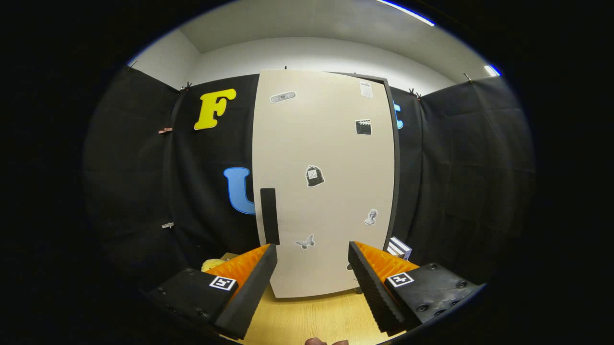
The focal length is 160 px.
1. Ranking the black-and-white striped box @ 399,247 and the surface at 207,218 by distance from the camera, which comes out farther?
the surface at 207,218
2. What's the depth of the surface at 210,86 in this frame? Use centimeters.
~67.9 cm
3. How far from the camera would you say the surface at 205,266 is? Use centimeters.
~48.5 cm
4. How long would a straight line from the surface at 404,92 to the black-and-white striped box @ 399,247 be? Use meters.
~1.218 m
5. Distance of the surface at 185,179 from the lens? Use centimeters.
~69.2 cm
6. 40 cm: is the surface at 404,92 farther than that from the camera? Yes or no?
yes
